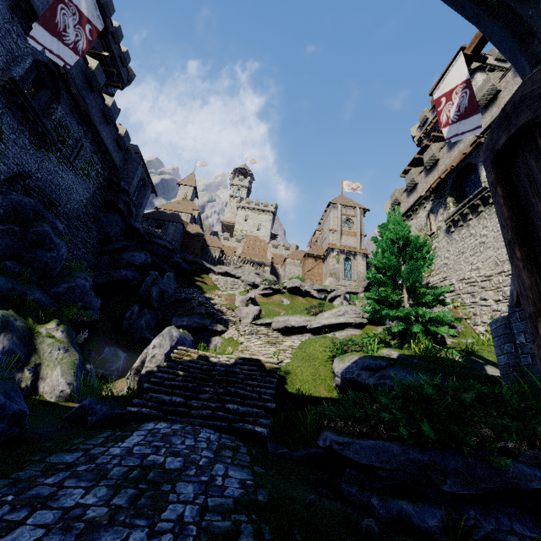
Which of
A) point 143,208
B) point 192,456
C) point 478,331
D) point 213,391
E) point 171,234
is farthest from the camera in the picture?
point 171,234

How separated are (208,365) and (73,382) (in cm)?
478

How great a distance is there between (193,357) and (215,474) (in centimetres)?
614

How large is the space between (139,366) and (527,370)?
10.7 metres

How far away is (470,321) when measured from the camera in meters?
17.2

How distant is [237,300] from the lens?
87.0 feet

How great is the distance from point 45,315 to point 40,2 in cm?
1884

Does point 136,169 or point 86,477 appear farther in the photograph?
point 136,169

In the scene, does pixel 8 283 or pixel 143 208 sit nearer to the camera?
pixel 8 283

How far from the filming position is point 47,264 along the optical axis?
14945mm

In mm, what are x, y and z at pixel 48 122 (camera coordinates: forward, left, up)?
(18422, 15112, 10046)

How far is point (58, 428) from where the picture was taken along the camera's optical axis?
5750 mm

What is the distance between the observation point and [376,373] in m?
8.12

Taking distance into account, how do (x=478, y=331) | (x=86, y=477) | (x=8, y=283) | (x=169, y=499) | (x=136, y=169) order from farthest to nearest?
(x=136, y=169), (x=478, y=331), (x=8, y=283), (x=86, y=477), (x=169, y=499)

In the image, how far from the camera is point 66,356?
10672mm

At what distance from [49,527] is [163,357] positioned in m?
6.98

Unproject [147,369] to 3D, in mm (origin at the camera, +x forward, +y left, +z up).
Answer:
(9352, 4252, -3434)

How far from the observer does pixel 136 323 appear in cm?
2144

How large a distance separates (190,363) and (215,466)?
5.24 m

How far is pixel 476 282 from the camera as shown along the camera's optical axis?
17812mm

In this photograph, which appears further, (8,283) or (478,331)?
(478,331)

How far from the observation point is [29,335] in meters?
10.3

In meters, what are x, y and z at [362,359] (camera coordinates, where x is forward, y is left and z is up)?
(9.20, -3.12, -3.03)
